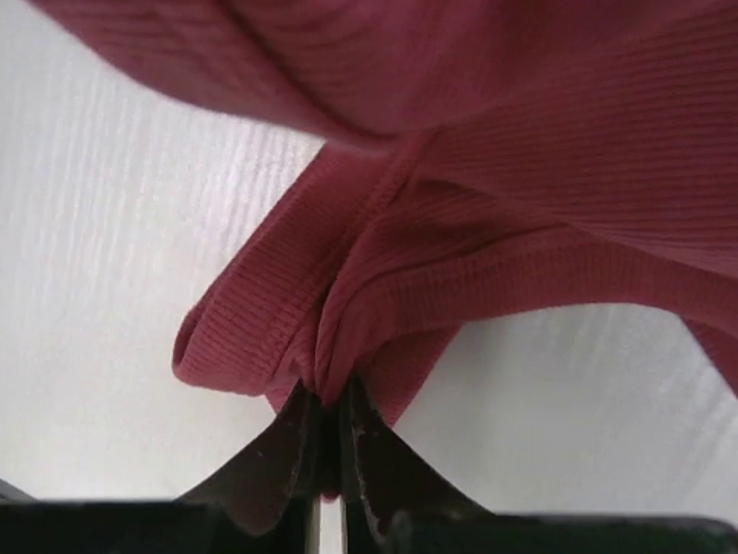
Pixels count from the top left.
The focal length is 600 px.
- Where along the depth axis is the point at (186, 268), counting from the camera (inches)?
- Around 6.7 inches.
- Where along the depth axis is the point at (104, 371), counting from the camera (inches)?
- Around 7.3 inches.
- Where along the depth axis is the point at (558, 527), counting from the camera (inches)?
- Around 1.3 inches.
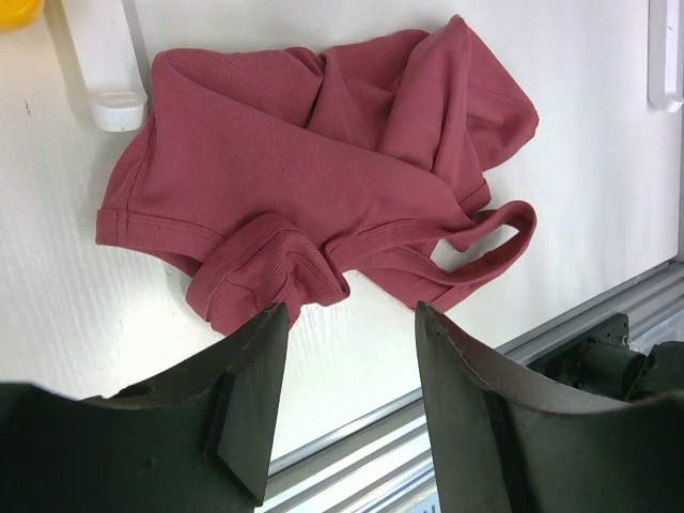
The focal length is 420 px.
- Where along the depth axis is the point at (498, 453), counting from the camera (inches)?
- Around 2.5 inches.
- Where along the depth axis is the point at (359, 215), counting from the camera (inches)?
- Around 11.9 inches.
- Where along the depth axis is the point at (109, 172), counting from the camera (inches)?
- Around 9.7 inches.
